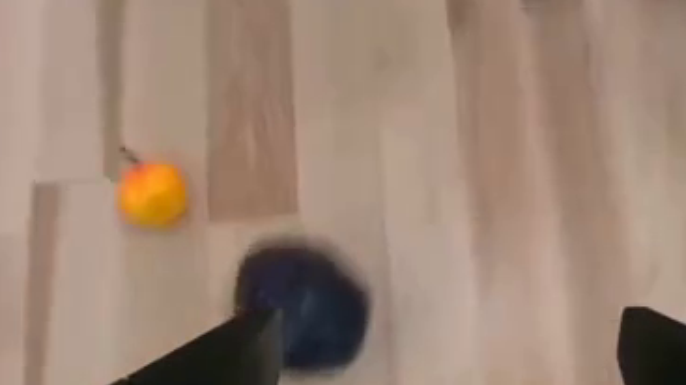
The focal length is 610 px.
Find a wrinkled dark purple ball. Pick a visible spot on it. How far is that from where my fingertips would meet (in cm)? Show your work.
Where the fingertips would meet: pixel (455, 333), depth ≈ 10.9 cm
Wrinkled dark purple ball: pixel (292, 281), depth ≈ 25.2 cm
Ahead = object depth - fingertip depth = 25.2 - 10.9 = 14.3 cm
Right of the fingertips ≈ -5.4 cm
Down from the fingertips ≈ 0.3 cm
Straight-line distance = √(ahead² + right² + down²) = √(14.3² + (-5.4)² + 0.3²) = 15.3 cm
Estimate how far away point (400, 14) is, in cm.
34.0
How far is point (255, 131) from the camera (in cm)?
31.9
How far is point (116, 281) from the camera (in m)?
0.297
